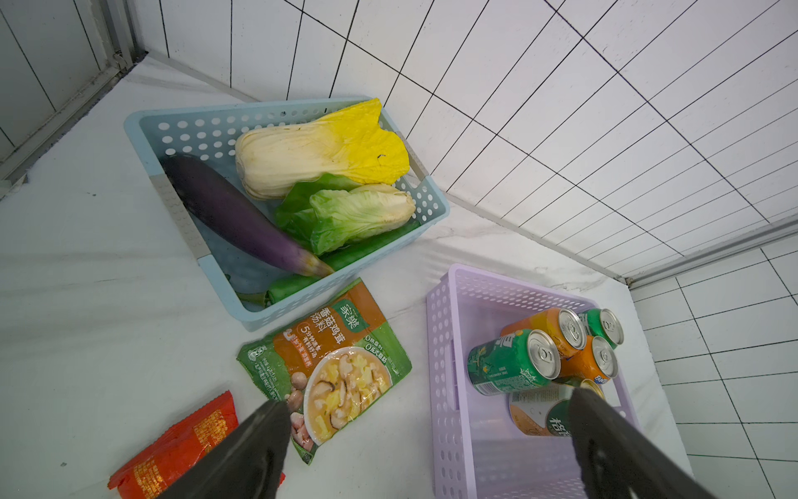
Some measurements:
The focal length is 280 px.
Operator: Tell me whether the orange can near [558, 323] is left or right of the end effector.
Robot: right
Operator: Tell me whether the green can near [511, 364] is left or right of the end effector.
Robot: right
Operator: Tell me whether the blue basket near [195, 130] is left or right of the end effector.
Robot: left
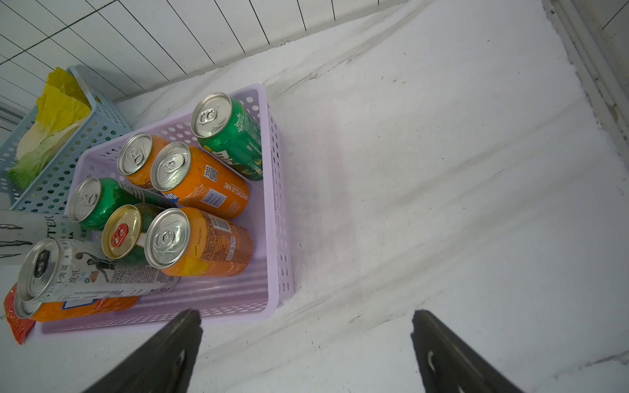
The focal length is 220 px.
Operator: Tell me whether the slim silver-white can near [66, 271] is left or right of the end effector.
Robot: left
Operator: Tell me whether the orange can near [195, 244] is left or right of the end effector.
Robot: left
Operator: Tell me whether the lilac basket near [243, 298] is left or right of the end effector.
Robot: left
